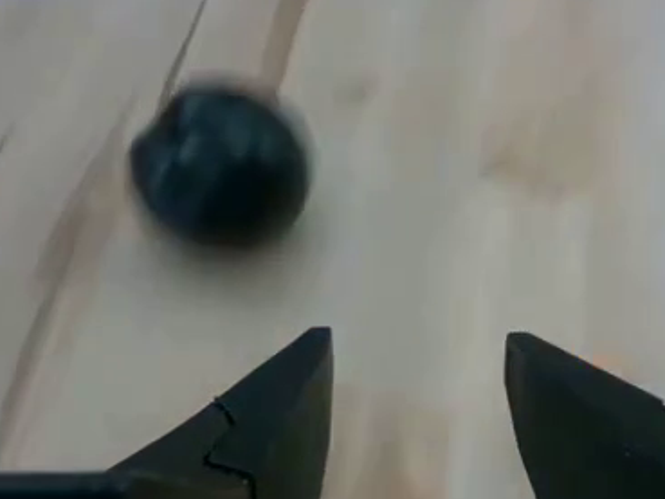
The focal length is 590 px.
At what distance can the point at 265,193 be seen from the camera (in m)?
0.17

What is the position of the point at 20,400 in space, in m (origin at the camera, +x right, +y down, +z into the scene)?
(-0.100, 0.049, 0.193)

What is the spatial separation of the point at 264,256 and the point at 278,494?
0.15 metres

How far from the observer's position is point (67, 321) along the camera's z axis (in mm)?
204

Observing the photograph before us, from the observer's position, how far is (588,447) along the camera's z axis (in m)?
0.07

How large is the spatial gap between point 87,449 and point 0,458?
0.03 m

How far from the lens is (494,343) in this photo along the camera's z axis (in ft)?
0.66

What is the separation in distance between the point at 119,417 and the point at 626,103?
0.765 ft

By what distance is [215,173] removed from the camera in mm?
170

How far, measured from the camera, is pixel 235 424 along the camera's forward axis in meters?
0.07

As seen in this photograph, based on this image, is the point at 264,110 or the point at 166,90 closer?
the point at 264,110

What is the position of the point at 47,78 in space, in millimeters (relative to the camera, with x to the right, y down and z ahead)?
(-116, -70, 244)

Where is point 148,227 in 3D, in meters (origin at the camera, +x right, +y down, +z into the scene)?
(-0.067, -0.008, 0.218)

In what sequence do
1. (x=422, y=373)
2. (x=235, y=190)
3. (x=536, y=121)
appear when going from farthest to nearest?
(x=536, y=121)
(x=422, y=373)
(x=235, y=190)

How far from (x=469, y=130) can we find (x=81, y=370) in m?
0.17

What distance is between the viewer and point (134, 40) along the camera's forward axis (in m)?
0.25

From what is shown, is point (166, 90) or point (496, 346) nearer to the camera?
point (496, 346)

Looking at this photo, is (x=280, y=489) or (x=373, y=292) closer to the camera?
(x=280, y=489)

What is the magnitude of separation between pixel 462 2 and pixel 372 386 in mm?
180

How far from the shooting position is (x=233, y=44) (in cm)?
25.3

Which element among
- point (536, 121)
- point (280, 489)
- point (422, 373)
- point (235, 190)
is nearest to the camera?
point (280, 489)

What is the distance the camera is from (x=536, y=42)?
256 millimetres

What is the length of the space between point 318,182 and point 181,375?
3.40 inches
